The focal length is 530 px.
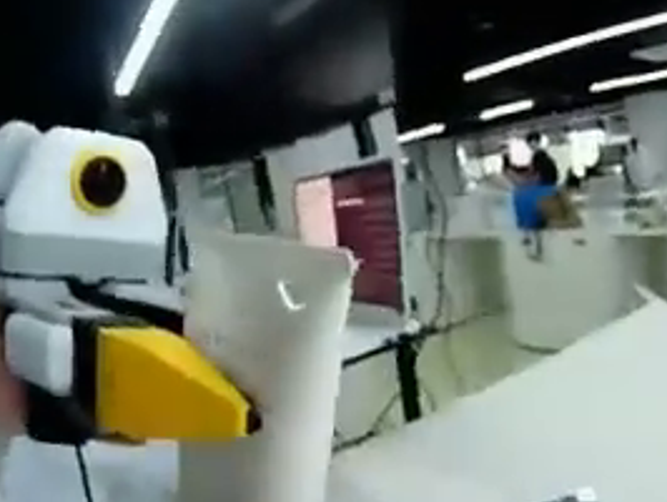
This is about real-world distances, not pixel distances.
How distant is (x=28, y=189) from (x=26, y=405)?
11.2cm

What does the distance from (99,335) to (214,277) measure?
3.9 cm

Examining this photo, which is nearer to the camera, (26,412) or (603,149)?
(26,412)

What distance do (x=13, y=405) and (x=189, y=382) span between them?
0.173 m

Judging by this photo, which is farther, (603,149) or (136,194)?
(603,149)

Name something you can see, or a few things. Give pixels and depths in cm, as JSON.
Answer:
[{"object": "white tube", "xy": [292, 422], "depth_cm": 11.8}, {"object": "white table", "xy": [638, 427], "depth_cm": 56.9}]

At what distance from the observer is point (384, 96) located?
603 mm

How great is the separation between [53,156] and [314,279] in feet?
0.479

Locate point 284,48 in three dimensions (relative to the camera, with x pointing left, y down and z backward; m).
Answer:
(0.070, -0.320, -0.794)

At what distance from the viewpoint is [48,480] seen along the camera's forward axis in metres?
0.726

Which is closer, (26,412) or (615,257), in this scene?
(26,412)

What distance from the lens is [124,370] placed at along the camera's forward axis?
0.435 ft

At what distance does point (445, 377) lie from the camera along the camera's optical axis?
3083 millimetres

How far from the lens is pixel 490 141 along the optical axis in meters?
5.793

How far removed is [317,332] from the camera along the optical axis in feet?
0.386

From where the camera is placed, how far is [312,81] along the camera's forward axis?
0.740 metres

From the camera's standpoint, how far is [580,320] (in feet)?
9.134

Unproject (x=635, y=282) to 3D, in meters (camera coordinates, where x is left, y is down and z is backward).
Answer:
(-1.641, 0.129, -2.540)
